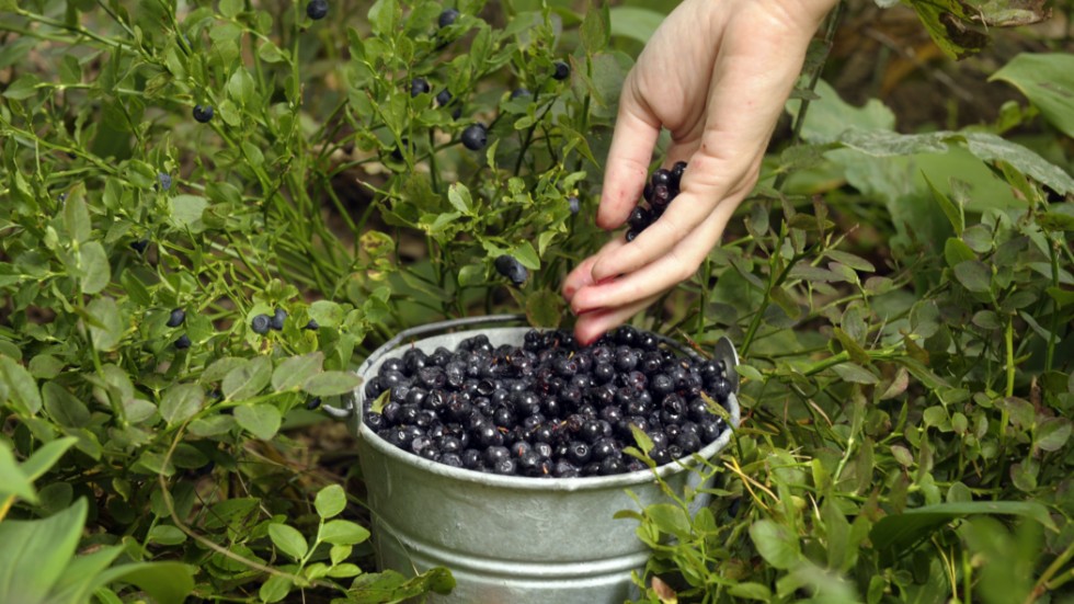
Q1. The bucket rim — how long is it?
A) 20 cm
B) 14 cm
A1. B

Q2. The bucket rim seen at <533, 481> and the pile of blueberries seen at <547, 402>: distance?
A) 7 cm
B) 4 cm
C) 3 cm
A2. A

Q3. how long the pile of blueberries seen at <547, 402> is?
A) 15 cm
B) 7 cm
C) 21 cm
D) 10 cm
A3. A

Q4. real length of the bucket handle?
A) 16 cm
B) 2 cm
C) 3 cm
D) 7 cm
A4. A

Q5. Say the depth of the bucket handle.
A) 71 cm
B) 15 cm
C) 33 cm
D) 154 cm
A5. A

